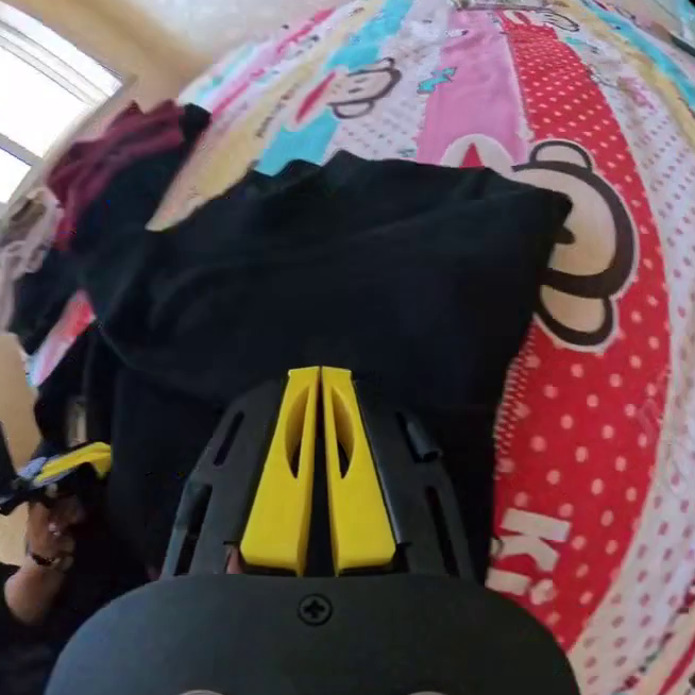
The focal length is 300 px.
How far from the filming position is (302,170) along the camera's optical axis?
25.8cm

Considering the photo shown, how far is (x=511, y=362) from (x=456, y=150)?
195 millimetres

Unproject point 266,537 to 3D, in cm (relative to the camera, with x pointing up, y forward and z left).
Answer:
(-4.2, 5.6, 1.7)

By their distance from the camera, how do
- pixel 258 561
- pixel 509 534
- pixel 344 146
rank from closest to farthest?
1. pixel 258 561
2. pixel 509 534
3. pixel 344 146

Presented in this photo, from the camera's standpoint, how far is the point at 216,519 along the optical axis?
0.057 m

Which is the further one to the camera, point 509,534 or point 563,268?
point 563,268

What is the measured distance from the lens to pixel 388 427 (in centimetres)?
8.9

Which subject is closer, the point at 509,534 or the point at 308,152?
the point at 509,534

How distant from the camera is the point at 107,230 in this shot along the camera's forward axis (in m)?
0.364

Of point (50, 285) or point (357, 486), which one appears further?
point (50, 285)

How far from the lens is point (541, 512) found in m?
0.114

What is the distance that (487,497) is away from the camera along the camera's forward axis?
0.124m

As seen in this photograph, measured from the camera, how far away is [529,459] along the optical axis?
0.417ft

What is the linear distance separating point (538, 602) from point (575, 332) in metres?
0.142

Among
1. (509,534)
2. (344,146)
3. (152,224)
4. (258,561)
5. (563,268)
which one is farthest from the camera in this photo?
(152,224)

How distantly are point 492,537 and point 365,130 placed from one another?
0.373 m

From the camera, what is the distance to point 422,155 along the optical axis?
0.238m

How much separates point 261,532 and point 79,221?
539 millimetres

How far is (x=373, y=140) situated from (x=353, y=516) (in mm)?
331

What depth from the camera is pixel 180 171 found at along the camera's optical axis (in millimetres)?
429

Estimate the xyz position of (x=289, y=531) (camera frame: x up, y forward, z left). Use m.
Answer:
(-0.041, 0.057, 0.012)

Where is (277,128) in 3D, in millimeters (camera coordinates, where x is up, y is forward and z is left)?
(312, 351, 88)

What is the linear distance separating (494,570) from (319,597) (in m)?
0.121
